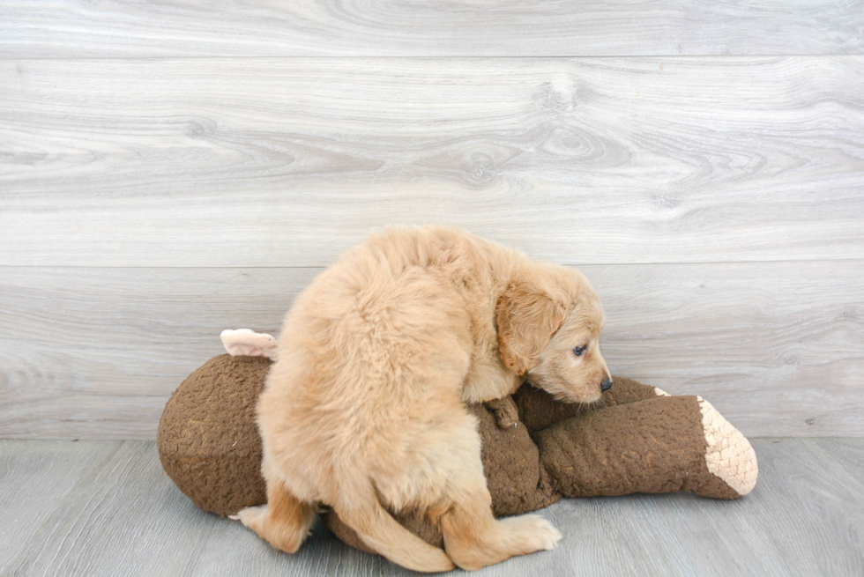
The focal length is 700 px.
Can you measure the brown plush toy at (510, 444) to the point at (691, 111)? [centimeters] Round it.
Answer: 35 cm
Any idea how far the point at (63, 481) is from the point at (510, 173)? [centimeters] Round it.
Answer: 51 cm
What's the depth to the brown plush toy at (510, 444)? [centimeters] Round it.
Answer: 58 cm
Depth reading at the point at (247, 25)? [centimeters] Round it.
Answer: 63 cm
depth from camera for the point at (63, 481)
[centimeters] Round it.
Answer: 65 cm
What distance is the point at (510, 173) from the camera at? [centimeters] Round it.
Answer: 65 cm
